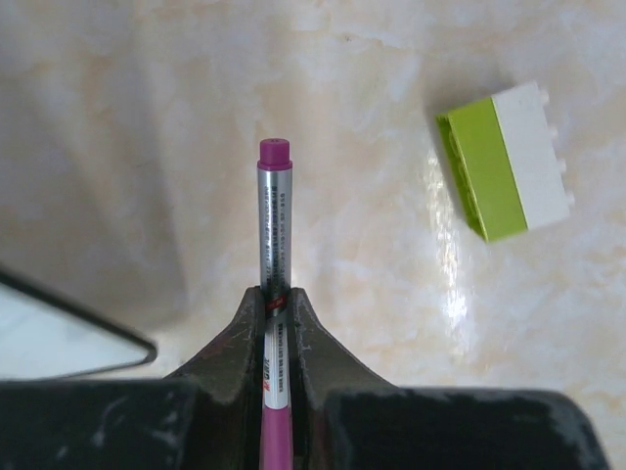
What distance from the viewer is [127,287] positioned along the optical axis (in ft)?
0.850

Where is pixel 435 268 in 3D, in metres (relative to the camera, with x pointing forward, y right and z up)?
(0.240, 0.068, -0.019)

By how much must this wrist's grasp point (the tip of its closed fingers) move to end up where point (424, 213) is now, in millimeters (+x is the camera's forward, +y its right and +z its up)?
(85, 72, 33)

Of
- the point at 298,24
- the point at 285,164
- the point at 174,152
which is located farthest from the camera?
the point at 174,152

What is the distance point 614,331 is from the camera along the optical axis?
0.241 meters

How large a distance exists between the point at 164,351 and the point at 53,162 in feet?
0.441

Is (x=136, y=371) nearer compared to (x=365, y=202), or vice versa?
(x=365, y=202)

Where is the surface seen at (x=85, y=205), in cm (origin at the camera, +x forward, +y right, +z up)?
(24.8, -13.8, 1.8)

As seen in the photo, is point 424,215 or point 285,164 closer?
point 285,164

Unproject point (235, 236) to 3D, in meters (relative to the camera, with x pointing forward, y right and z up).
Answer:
(0.245, -0.046, -0.001)

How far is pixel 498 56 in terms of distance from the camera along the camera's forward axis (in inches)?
8.33

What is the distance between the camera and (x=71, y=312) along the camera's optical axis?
17.3 cm

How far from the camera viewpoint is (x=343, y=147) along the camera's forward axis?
0.228m

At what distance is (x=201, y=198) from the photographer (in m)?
0.241

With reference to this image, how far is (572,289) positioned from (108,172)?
271mm

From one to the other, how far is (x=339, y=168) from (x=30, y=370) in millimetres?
208

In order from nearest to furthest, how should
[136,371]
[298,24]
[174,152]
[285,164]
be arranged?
[285,164], [298,24], [174,152], [136,371]

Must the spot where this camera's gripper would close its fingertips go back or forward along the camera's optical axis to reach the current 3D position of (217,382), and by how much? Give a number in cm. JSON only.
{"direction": "back", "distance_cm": 8.0}

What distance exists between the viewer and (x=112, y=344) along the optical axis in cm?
20.8

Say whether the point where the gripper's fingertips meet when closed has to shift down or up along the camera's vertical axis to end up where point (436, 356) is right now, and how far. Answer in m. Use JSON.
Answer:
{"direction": "down", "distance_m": 0.051}

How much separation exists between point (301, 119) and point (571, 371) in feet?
0.689

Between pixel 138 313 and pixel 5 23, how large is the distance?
0.182m

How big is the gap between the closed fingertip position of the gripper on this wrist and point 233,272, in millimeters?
109

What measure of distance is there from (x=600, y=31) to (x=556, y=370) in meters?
0.180

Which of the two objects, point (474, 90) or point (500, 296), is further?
point (500, 296)

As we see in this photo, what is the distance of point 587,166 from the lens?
0.221m

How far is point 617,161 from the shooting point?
0.219m
